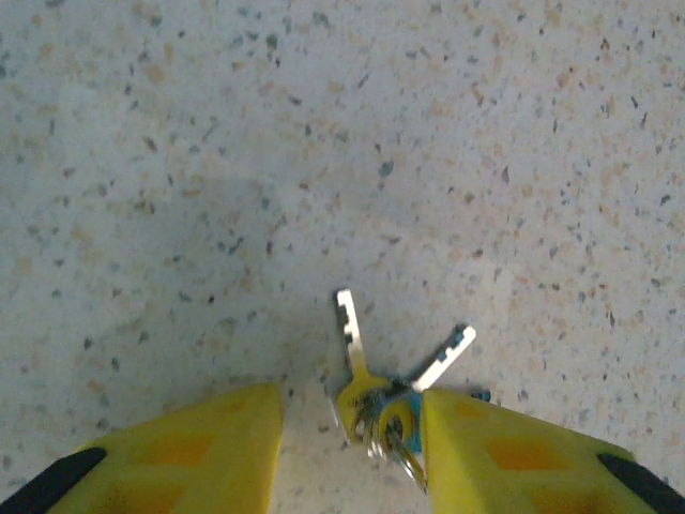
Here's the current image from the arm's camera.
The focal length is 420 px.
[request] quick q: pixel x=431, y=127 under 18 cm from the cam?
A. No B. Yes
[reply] B
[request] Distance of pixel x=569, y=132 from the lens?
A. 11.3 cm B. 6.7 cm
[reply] A
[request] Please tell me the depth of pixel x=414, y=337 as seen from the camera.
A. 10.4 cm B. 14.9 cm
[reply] A
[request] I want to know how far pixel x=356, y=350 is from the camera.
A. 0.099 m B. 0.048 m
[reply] A
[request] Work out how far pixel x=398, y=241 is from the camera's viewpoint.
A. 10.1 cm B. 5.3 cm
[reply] A
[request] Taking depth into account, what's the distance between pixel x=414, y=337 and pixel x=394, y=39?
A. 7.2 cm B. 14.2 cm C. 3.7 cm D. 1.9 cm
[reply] A
